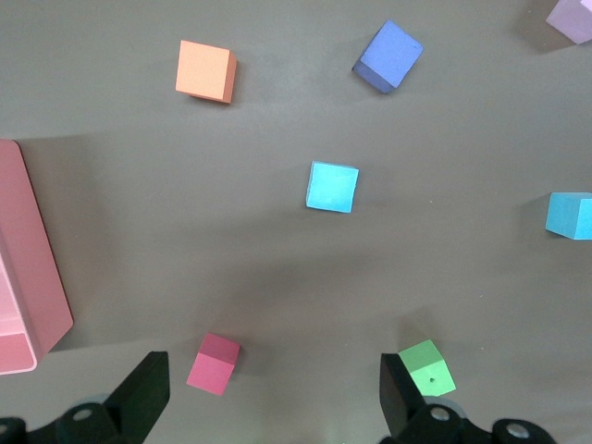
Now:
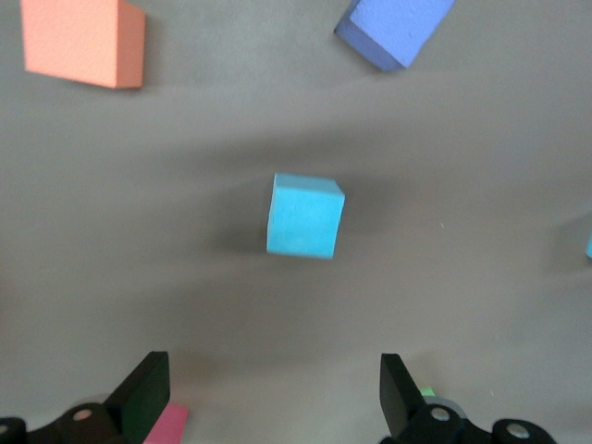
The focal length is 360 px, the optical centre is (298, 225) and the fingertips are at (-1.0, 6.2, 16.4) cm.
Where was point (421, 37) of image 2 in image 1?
[404, 70]
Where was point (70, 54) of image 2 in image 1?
[200, 81]
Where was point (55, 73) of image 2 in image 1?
[191, 92]
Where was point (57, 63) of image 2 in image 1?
[193, 86]
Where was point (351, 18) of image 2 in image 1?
[361, 59]
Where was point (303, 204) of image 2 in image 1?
[331, 174]
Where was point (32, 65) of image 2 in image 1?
[179, 87]
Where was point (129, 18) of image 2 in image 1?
[231, 62]
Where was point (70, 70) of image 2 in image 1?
[199, 90]
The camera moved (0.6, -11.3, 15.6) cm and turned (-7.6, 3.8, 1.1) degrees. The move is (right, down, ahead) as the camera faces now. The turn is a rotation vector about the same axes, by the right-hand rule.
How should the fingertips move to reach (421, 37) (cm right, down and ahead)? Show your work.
Match in image 1: (404, 70)
Lens distortion: small
Without the rotation = (404, 70) rotated by (7.6, -3.8, -1.1) degrees = (381, 11)
Shift in x = 381 − 421 = -40 px
Pixels from centre = 381 − 298 = 83 px
Depth = (focal length × move right − pixels from centre × move ahead) ÷ shift = (360 × 0.6 − 83 × 15.6) ÷ (-40) = (216 − 1294.8) ÷ (-40) = -1078.8 ÷ (-40) = 27.0 cm
Right of the camera ≈ 9.3 cm
Down from the camera ≈ -14.3 cm
Offset = (right, down, depth) − fingertips = (9.3, -14.3, 27.0) − (-1.0, 6.2, 16.4) = (10.3, -20.5, 10.6) cm
Would closing now pinch that exact spot? no
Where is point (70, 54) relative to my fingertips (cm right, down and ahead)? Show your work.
Match in image 1: (200, 81)
Lens distortion: small
Without the rotation = (200, 81) rotated by (7.6, -3.8, -1.1) degrees = (163, 21)
Shift in x = 163 − 70 = 93 px
Pixels from centre = 163 − 298 = -135 px
Depth = (focal length × move right − pixels from centre × move ahead) ÷ shift = (360 × 0.6 − (-135) × 15.6) ÷ 93 = (216 − (-2106)) ÷ 93 = 2322 ÷ 93 = 25.0 cm
Right of the camera ≈ -16.0 cm
Down from the camera ≈ -12.1 cm
Offset = (right, down, depth) − fingertips = (-16.0, -12.1, 25.0) − (-1.0, 6.2, 16.4) = (-15.0, -18.3, 8.6) cm
Would closing now pinch that exact spot? no
